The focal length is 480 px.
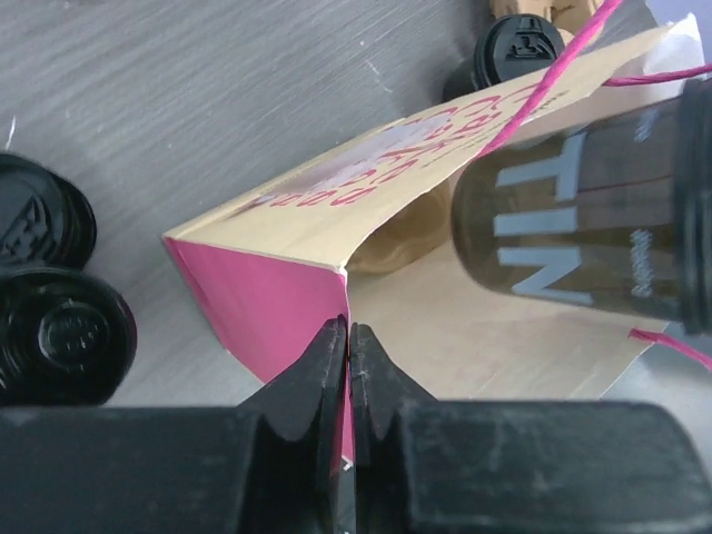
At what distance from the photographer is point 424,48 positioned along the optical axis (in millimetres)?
490

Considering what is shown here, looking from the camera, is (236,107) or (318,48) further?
(318,48)

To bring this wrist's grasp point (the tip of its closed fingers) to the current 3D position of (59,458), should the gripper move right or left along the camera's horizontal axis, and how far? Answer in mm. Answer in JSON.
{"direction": "left", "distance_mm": 17}

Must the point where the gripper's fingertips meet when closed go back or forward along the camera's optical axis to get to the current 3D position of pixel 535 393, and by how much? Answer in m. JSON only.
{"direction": "forward", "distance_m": 0.072}

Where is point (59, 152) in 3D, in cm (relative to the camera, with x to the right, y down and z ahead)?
(-23.3, -8.9, 37.4)

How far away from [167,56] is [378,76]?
194 mm

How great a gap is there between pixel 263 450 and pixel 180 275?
383 mm

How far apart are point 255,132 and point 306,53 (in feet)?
0.30

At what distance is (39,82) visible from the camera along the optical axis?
37.1 centimetres

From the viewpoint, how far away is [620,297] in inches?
6.45

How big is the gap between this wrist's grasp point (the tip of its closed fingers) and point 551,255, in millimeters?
81

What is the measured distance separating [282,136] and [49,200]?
0.20 m

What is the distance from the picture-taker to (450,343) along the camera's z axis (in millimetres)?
269

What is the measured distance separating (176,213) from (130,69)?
0.405ft

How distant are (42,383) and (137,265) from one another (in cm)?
11.6

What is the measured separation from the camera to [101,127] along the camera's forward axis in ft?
1.26

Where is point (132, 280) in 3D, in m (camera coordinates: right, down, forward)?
(-0.181, 0.011, 0.387)

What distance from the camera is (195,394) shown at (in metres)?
0.40

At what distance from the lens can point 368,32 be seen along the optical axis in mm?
470

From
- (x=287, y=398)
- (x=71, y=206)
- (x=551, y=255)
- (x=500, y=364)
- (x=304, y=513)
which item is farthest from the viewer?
(x=71, y=206)

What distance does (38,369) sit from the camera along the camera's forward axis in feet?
1.03

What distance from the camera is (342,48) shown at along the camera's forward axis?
0.46 metres

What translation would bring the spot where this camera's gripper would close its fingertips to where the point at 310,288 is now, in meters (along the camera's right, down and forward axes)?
(-0.011, -0.012, 0.004)

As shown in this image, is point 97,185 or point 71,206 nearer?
point 71,206

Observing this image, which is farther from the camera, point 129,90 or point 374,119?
point 374,119

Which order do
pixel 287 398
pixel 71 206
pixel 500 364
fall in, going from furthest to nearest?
pixel 71 206 > pixel 500 364 > pixel 287 398

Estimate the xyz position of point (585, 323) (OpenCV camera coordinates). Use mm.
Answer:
(113, 28, 237)
